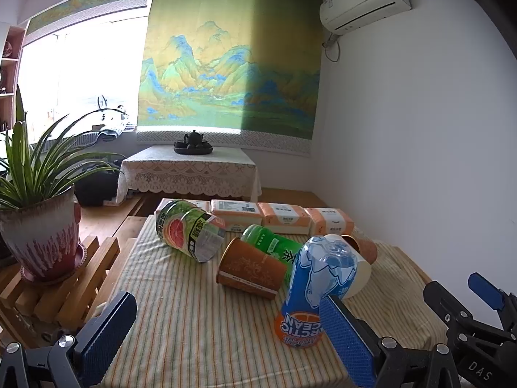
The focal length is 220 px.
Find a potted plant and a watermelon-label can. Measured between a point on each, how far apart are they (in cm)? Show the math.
Potted plant: at (40, 234), depth ≈ 23.6 cm
Watermelon-label can: at (188, 228), depth ≈ 34.2 cm
Gap in the image plane ≈ 21.1 cm
Depth gap = 34.2 − 23.6 = 10.6 cm
Total distance = √(gap in the image plane² + depth gap²) = √(21.1² + 10.6²) = 23.6 cm
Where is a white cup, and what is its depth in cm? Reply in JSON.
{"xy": [361, 271], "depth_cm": 29.1}
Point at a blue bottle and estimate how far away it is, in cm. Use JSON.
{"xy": [314, 289], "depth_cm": 19.6}
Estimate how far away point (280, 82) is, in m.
1.49
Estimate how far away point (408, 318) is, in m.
0.26
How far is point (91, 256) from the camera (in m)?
0.40
